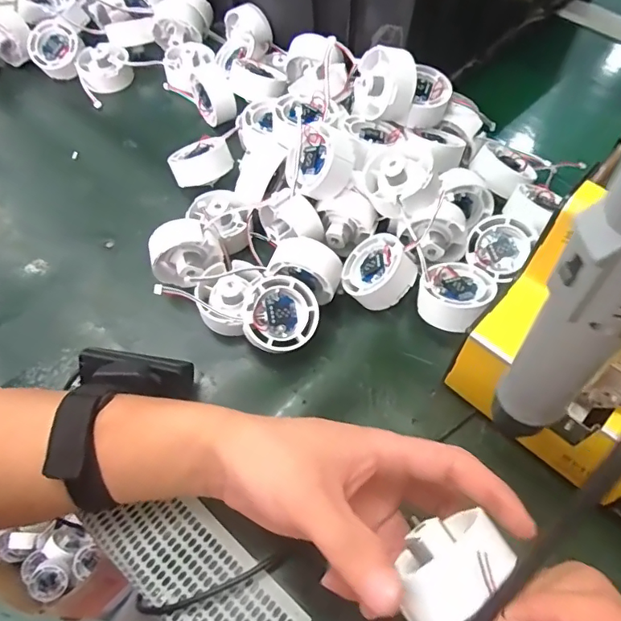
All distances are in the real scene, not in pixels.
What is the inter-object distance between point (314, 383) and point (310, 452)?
0.122m

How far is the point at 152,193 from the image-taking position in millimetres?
463

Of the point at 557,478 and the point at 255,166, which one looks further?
the point at 255,166

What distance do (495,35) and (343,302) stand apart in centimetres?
39.6

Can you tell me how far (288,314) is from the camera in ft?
1.182

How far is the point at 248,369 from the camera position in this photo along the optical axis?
0.368 meters

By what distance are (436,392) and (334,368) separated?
0.247ft

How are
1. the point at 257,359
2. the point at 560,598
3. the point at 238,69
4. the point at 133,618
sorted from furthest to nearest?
the point at 238,69 → the point at 133,618 → the point at 257,359 → the point at 560,598

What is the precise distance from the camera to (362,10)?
1.456 feet

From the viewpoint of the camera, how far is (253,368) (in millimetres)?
368

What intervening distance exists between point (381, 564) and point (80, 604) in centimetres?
74.7

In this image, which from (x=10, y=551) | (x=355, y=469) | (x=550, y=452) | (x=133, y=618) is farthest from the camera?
(x=10, y=551)

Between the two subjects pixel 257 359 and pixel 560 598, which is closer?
pixel 560 598

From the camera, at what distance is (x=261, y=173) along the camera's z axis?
0.397 m

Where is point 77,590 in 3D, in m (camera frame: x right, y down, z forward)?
(-0.346, 0.416, 0.737)

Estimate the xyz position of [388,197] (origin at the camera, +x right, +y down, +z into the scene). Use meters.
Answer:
(0.060, -0.086, 0.378)

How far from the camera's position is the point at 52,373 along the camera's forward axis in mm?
365

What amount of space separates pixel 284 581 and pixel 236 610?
0.102 feet

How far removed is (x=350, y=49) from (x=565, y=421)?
14.65 inches

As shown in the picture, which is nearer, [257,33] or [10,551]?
[257,33]

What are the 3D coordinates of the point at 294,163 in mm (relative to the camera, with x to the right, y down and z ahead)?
(-12, -116, 393)

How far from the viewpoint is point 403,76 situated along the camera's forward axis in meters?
0.381

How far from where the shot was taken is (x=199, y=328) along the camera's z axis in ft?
1.296
